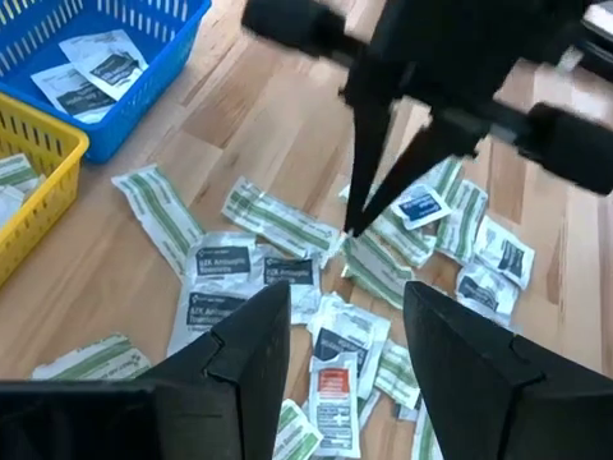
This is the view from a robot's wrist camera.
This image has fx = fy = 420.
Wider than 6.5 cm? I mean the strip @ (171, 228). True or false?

False.

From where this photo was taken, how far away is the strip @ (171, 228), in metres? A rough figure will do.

0.28

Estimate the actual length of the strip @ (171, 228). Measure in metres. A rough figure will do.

0.07

